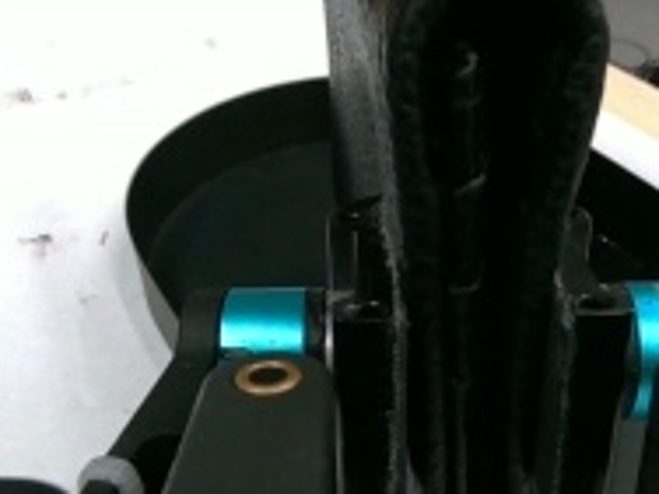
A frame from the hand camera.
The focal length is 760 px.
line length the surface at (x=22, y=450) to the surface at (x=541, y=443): 165 millimetres
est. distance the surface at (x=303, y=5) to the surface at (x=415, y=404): 417 millimetres
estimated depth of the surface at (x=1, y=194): 309 millimetres
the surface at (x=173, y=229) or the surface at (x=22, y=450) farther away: the surface at (x=173, y=229)
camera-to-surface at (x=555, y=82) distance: 69 millimetres
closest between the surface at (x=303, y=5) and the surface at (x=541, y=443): the surface at (x=541, y=443)
